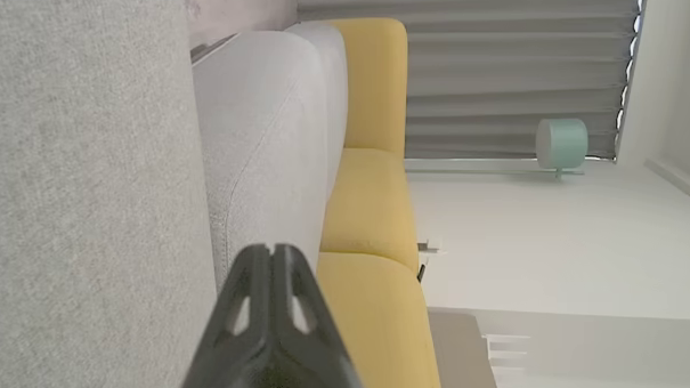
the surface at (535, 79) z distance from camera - 145.9 in
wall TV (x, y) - Not found
